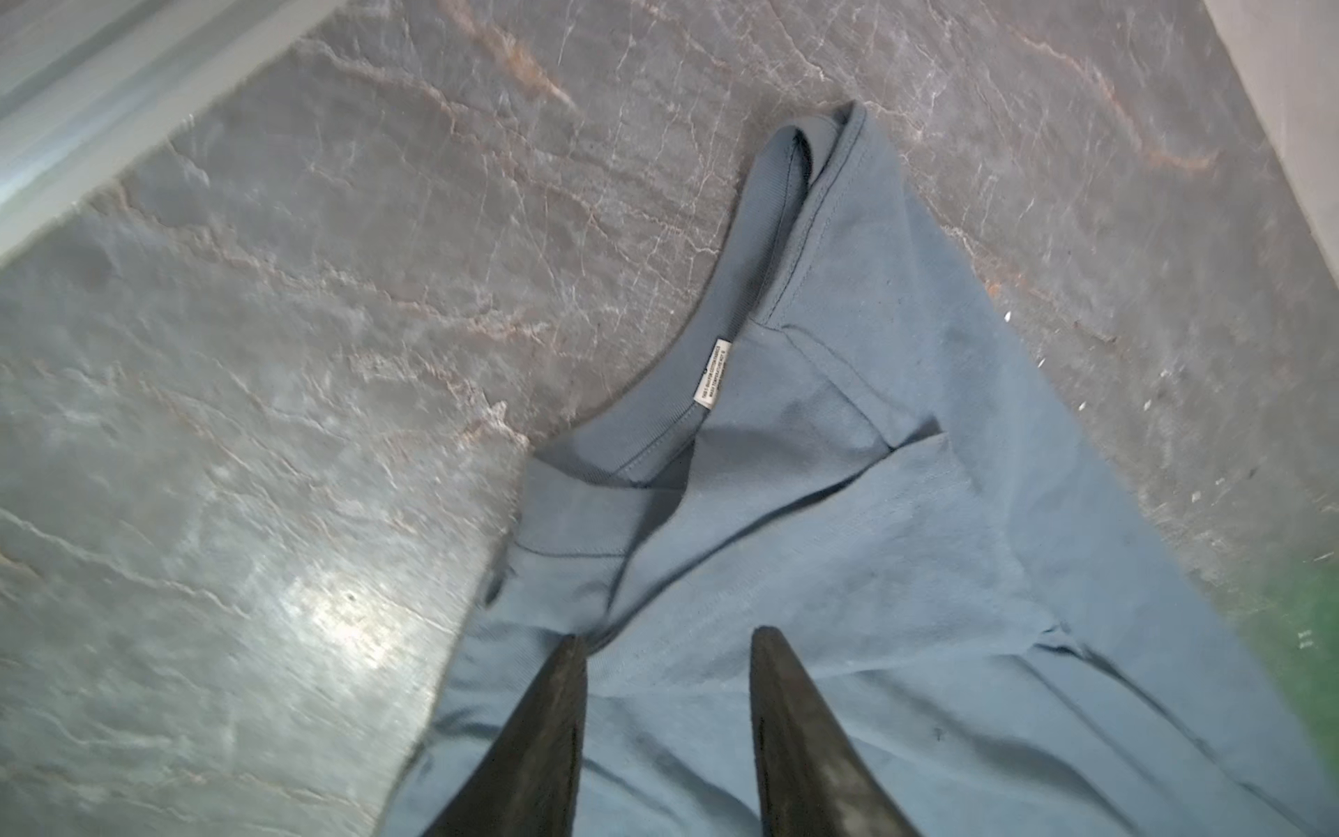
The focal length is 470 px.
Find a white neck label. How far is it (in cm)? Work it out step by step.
Location: (712, 370)
Opposite edges: (701, 406), (725, 339)
Span in the image = sqrt((725 - 701)^2 + (406 - 339)^2) = 71 px
True span: about 2.8 cm
Distance from the camera = focal length * true span / span in the image = 470 * 2.8 / 71 = 18.5 cm
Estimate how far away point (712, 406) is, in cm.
19.5
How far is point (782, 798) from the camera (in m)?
0.074
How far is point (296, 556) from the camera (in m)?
0.153
